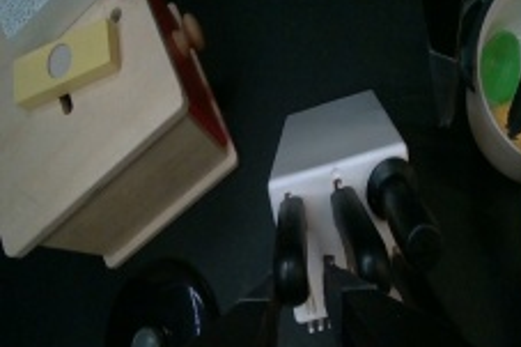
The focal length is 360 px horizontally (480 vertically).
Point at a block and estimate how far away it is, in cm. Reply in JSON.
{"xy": [83, 56], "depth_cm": 20.8}
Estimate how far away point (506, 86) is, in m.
0.260
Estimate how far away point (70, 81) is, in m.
0.210
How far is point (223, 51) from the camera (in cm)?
34.2
